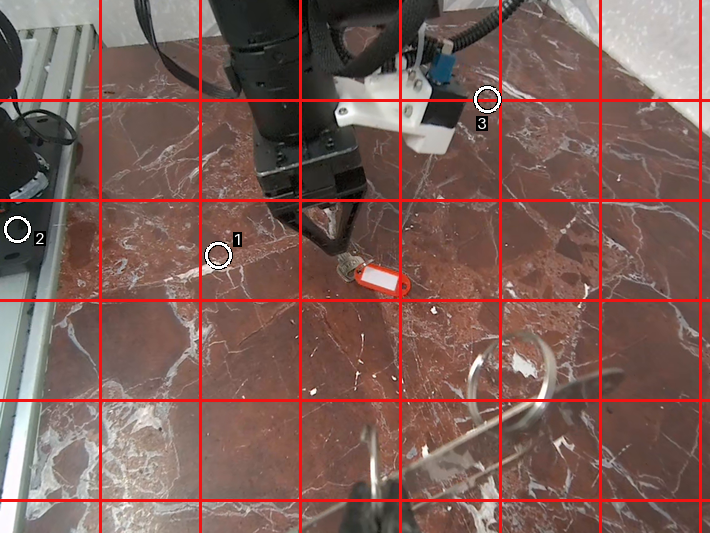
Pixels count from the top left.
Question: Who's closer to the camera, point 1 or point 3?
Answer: point 1

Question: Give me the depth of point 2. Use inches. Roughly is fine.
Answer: 15

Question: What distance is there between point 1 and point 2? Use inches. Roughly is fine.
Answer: 7

